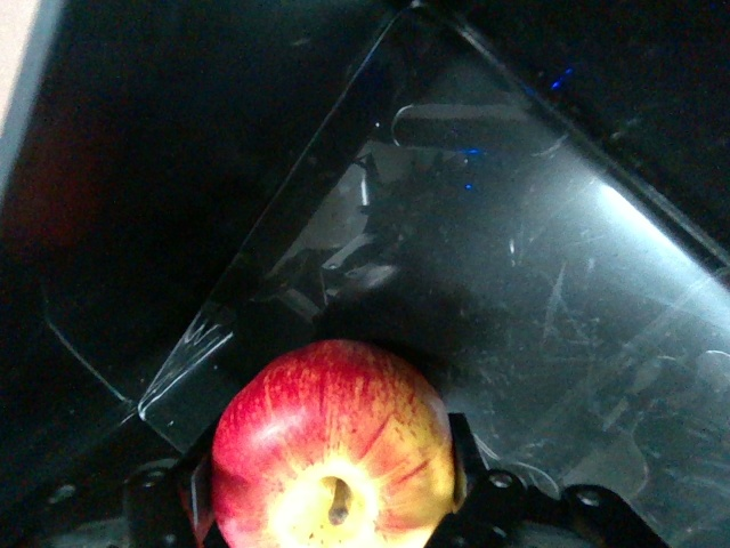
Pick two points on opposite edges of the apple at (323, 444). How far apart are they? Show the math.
Real size ≈ 6.9 cm
Opposite edges: (213, 444), (451, 444)
Size in the image = 451 - 213 = 238 px
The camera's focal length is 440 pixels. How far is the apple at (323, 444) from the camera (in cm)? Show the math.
Depth = focal length · real size / size in the image = 440 · 6.9 / 238 = 12.8 cm
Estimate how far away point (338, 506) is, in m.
0.122
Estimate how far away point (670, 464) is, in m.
0.157
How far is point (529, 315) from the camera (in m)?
0.153
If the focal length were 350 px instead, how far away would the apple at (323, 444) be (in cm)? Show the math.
Depth = focal length · real size / size in the image = 350 · 6.9 / 238 = 10.1 cm
